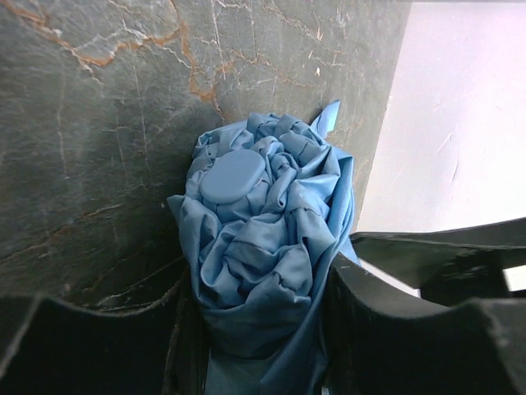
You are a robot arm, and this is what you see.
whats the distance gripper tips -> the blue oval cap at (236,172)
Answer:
~58 mm.
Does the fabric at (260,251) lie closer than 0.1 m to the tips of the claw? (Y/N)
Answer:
Y.
